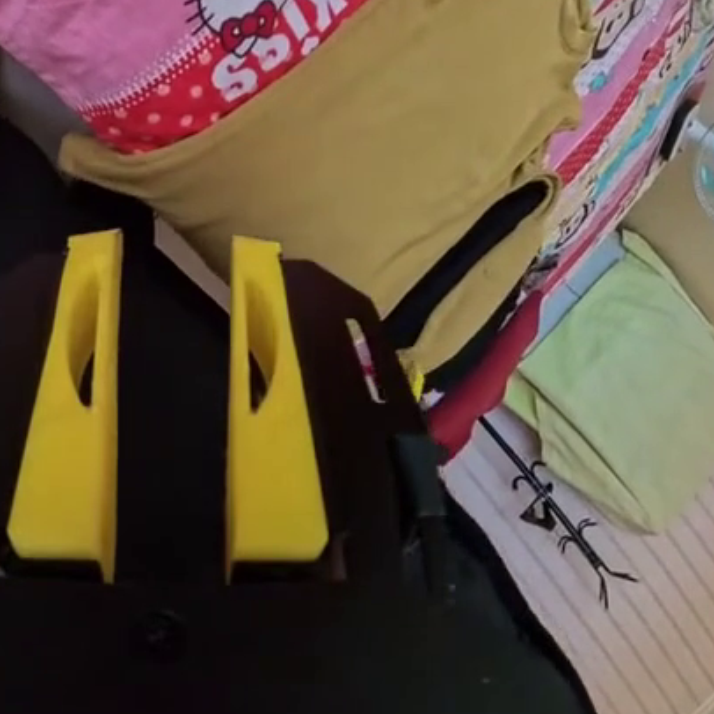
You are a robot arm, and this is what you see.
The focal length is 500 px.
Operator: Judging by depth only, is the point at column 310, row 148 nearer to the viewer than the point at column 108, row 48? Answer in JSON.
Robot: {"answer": false}
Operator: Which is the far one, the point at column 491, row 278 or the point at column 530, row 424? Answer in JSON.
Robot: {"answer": "point at column 530, row 424"}
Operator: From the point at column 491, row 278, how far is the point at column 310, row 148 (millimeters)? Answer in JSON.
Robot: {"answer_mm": 494}
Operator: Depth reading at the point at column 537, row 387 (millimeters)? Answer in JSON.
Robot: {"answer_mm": 2504}
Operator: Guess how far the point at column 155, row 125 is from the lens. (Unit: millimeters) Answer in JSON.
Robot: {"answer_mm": 285}
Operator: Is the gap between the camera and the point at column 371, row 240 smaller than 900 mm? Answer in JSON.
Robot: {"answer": true}
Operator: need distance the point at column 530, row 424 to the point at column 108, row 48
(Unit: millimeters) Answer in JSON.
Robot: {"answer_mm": 2715}
